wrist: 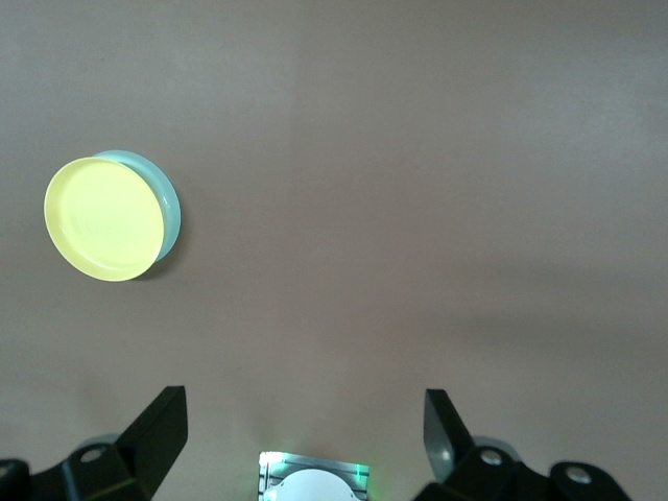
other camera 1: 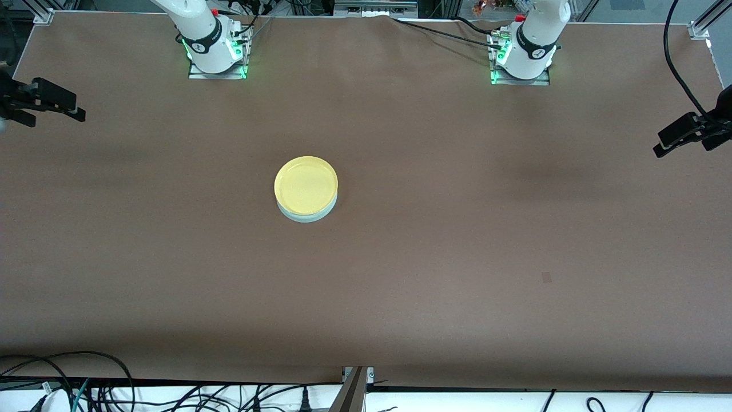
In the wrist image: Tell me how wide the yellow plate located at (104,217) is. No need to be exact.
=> 18 centimeters
